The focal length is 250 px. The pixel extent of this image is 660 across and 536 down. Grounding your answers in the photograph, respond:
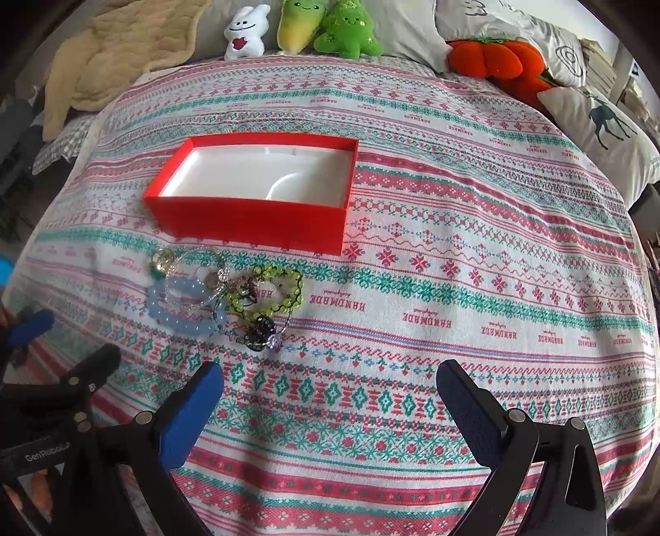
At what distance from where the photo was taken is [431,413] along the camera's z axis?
157mm

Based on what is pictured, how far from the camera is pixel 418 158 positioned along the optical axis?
258 millimetres

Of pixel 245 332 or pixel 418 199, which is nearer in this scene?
pixel 245 332

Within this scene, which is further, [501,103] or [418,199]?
[501,103]

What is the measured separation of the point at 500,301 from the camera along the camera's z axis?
0.649 ft

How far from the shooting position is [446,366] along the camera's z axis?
0.095 m

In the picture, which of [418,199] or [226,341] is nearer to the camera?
[226,341]

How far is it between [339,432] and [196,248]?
0.197m

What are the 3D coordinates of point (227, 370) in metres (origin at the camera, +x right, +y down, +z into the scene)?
(-0.075, 0.059, 0.168)

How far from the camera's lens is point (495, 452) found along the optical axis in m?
0.055

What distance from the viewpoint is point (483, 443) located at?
0.062 m

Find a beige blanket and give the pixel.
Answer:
[124,54]

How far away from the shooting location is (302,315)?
0.623 feet

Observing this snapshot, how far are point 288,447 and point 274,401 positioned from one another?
0.112 feet

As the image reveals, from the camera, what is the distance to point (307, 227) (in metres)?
0.186

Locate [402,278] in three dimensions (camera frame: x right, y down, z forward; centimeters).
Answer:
(5.9, -0.9, 20.4)

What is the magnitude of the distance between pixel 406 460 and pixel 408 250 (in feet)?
0.551

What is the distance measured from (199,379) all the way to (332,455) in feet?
0.331
